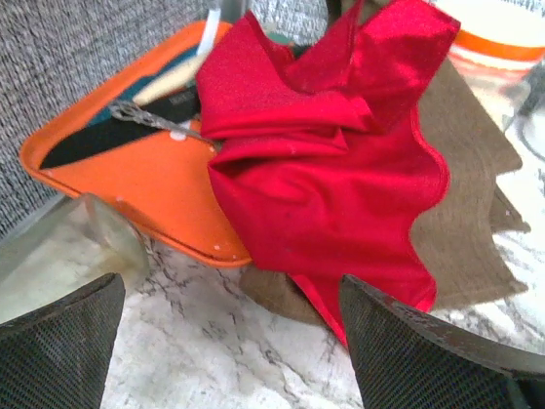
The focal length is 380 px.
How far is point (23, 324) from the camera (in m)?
0.093
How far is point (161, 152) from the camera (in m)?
0.323
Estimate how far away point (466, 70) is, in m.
0.350
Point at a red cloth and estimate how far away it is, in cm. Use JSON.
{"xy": [325, 173], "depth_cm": 24.5}
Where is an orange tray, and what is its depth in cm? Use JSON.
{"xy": [153, 178], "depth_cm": 30.6}
